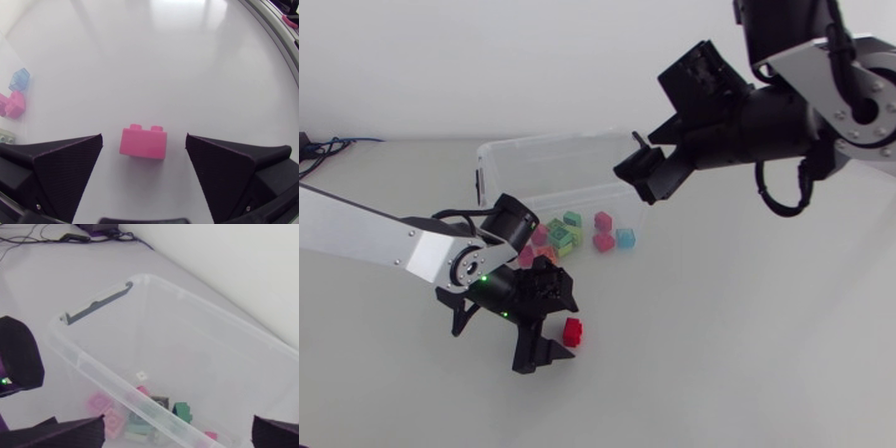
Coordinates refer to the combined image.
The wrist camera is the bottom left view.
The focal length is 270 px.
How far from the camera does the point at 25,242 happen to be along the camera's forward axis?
34.31 inches

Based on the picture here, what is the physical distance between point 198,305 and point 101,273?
0.456 meters

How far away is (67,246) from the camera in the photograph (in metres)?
0.872

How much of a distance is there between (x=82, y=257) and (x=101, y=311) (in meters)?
0.532

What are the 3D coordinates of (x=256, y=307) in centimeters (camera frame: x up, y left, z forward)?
(7.9, -28.5, 67.7)

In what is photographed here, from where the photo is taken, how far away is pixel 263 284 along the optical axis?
638mm

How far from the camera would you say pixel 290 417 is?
269 mm

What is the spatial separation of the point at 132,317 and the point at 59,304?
0.274 meters

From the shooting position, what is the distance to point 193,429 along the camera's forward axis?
0.198 m

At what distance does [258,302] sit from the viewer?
26.14 inches

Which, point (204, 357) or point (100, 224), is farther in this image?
point (100, 224)

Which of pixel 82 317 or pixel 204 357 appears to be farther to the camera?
pixel 204 357

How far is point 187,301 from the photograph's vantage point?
0.366 m

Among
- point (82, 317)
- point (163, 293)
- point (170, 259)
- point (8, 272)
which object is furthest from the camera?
point (170, 259)

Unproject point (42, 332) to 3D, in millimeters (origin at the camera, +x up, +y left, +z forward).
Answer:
(10, 222, 524)

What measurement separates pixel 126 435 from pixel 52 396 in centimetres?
14.2

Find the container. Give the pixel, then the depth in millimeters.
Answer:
[261, 363], 323 millimeters

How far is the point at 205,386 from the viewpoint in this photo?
0.402 metres
